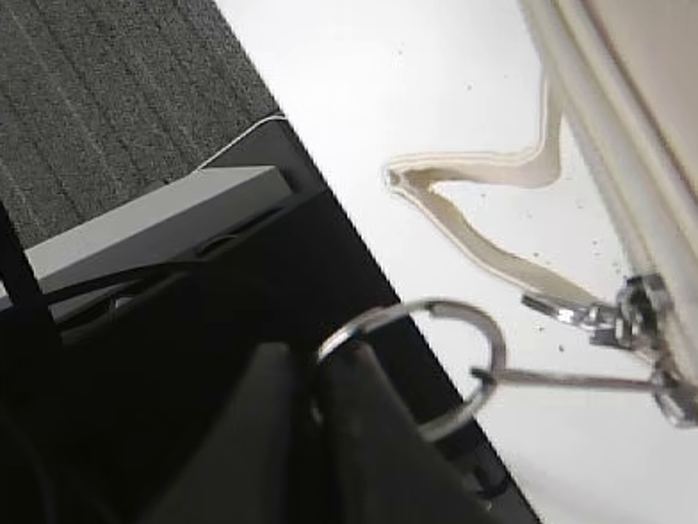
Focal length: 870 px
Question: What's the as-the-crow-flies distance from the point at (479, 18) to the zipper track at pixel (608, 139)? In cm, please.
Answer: Best guess: 13.4 centimeters.

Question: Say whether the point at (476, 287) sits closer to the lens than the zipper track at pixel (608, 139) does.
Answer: No.

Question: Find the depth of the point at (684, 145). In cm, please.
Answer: Roughly 15.1 centimeters.

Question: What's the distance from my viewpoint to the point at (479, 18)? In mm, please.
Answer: About 282 millimeters from the camera.

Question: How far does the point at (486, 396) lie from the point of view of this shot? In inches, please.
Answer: Roughly 11.0 inches.

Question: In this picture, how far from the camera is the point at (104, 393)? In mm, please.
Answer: 552 millimeters or so.

